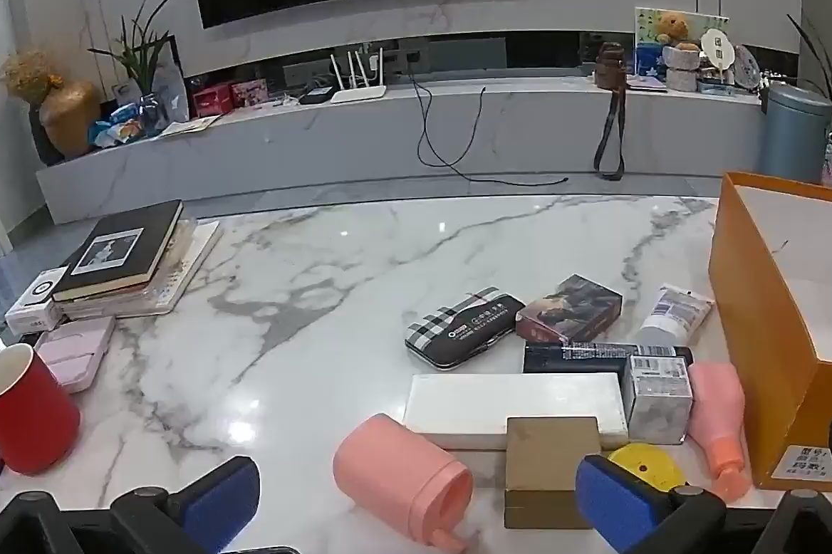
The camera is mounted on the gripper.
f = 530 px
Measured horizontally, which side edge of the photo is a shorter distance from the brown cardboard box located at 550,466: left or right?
Right
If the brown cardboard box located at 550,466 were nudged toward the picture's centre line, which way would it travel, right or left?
Left
